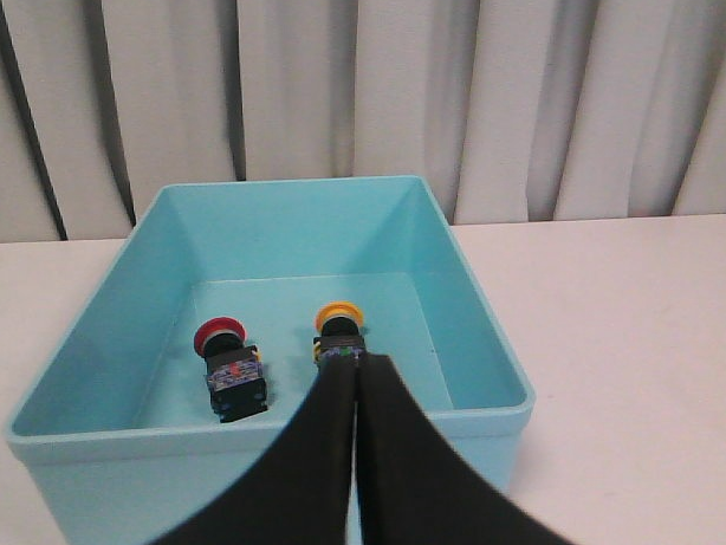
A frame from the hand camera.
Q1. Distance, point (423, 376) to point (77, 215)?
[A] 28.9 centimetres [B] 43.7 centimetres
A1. B

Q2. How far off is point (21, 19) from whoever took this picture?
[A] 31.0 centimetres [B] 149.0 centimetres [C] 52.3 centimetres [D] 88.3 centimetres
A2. C

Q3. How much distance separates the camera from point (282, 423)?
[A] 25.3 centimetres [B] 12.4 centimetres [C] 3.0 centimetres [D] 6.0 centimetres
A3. A

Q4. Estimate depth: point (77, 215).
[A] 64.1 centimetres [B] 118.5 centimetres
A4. A

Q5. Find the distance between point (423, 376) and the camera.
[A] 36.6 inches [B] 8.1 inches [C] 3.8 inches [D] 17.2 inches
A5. D

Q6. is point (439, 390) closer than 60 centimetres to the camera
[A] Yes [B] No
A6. A

